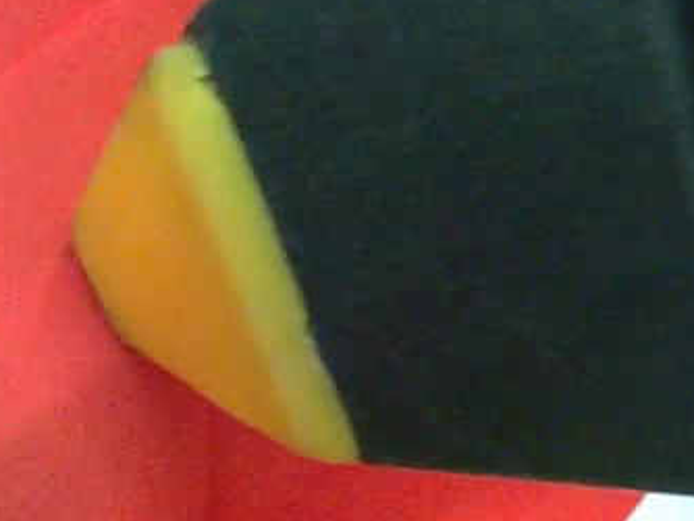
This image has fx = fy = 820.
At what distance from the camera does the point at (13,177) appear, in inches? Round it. approx. 4 in
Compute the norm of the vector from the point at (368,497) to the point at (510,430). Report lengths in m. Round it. approx. 0.05 m
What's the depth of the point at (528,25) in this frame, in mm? approx. 53 mm
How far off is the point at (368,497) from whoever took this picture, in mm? approx. 111 mm
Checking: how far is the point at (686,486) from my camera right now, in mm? approx. 58 mm
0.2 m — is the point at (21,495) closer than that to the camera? yes
